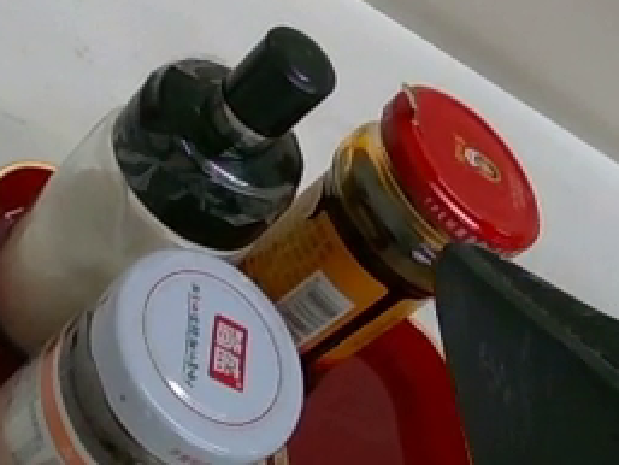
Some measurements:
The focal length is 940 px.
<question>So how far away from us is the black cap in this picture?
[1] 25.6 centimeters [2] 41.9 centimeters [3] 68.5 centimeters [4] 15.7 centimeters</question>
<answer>[1] 25.6 centimeters</answer>
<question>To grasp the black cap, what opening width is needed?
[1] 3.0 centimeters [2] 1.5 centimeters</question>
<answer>[1] 3.0 centimeters</answer>
